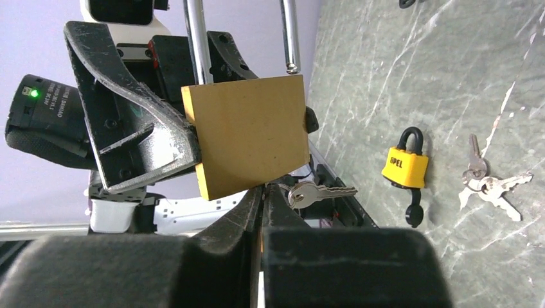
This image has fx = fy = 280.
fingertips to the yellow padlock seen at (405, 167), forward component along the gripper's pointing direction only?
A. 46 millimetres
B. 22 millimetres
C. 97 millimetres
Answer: C
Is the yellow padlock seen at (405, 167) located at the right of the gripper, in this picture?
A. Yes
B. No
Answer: A
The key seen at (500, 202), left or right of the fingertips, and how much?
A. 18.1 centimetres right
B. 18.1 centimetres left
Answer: A
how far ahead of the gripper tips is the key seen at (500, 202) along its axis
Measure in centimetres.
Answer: 2.9 centimetres
